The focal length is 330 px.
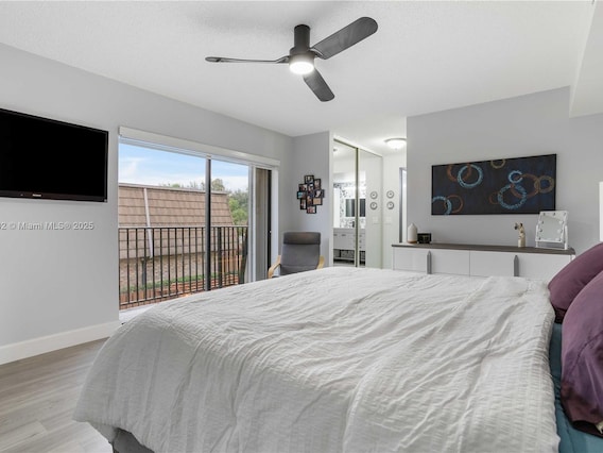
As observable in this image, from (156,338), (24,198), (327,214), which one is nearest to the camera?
(156,338)

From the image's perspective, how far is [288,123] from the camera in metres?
4.68

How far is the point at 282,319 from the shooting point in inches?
50.6

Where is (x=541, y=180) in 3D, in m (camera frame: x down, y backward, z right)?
(-0.49, -3.55, 2.56)

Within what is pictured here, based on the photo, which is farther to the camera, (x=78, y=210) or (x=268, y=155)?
(x=268, y=155)

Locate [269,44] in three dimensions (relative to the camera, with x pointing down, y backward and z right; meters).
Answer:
(-1.42, -2.56, -0.25)

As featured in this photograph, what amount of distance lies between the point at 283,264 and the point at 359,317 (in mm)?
3110

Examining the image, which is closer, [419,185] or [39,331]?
[39,331]

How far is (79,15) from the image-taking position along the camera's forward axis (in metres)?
2.20

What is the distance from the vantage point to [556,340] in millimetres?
1164

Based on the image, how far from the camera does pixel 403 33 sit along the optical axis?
2.41 meters

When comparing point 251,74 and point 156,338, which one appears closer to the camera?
point 156,338

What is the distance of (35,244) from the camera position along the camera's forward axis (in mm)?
2770

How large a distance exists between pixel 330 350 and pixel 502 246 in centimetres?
338

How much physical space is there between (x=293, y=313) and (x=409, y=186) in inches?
137

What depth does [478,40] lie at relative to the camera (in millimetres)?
2518

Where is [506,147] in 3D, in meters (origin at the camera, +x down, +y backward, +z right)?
(-0.89, -3.75, 2.31)

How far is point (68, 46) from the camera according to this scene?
2.60 m

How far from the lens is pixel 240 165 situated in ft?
15.7

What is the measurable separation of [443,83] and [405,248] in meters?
1.81

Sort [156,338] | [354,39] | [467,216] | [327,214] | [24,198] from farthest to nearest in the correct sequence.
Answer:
[327,214], [467,216], [24,198], [354,39], [156,338]

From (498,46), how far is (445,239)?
2209 mm

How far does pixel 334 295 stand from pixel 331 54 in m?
1.61
